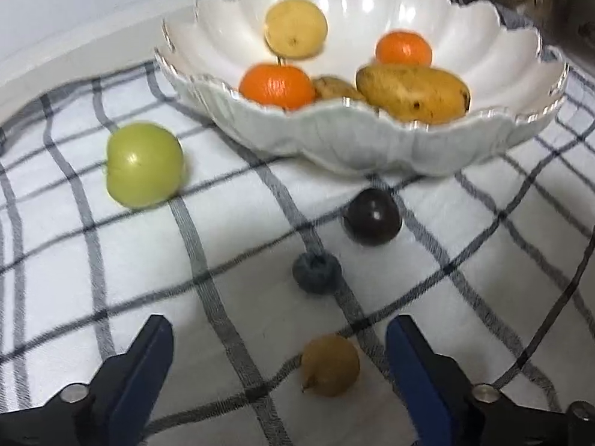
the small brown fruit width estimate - 2.2 centimetres
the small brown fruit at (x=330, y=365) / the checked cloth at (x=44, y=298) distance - 15.4 centimetres
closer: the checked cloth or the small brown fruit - the small brown fruit
